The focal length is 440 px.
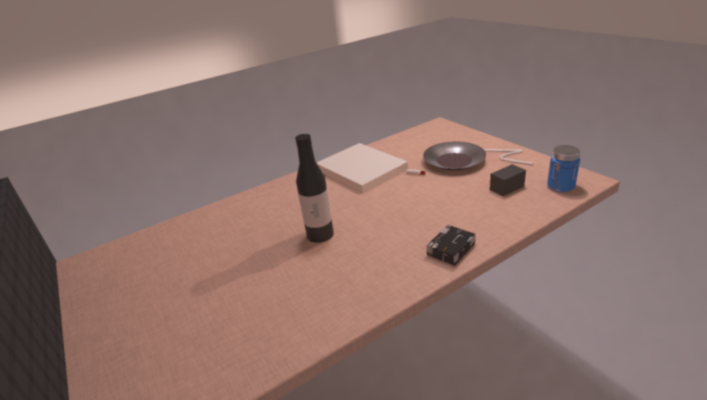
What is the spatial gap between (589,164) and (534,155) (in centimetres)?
162.3

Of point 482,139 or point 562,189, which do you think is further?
point 482,139

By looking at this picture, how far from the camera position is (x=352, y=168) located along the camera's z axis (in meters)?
1.162

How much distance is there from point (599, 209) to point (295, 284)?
1862mm

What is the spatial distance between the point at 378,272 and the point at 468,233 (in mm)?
193

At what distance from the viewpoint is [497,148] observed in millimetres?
1224

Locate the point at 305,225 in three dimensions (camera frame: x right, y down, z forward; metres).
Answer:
(-0.101, 0.053, 0.931)

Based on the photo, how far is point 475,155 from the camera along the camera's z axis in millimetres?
1182

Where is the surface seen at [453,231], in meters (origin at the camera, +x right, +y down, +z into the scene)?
(0.200, 0.062, 0.881)

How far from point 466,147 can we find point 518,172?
0.231m

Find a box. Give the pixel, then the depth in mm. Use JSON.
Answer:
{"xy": [451, 244], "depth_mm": 845}

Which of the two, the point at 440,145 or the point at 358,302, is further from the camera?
the point at 440,145

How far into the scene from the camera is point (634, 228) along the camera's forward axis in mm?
2005

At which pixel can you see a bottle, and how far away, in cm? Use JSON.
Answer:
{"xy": [313, 193], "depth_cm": 87.6}

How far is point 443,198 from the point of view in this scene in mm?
1035

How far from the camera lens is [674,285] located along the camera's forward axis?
1.692 meters

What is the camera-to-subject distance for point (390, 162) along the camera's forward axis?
45.96 inches

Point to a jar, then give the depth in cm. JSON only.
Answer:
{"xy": [564, 168], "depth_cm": 96.9}

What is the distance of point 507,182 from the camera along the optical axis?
39.43 inches
